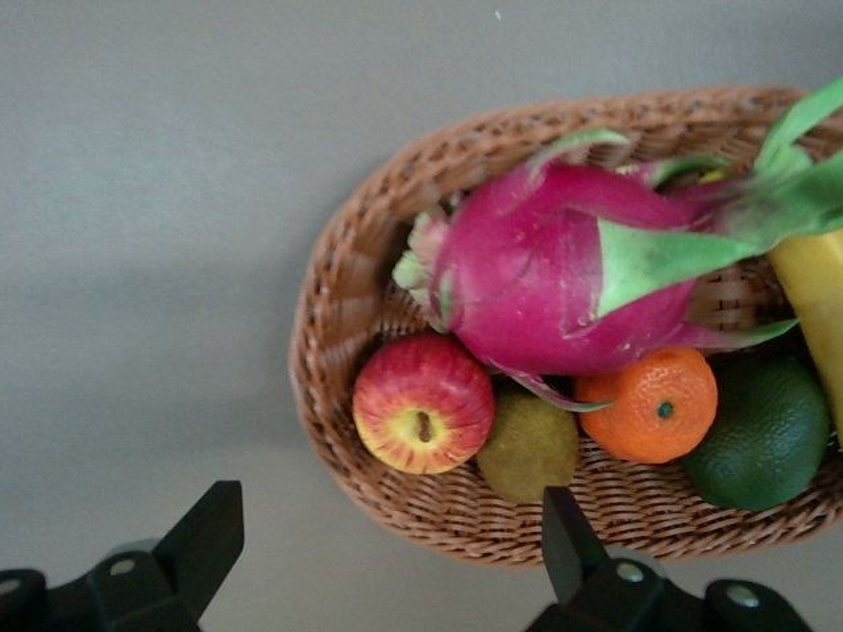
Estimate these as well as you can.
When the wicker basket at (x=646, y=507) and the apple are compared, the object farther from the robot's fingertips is the wicker basket.
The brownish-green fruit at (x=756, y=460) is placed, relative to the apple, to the right in this shot.
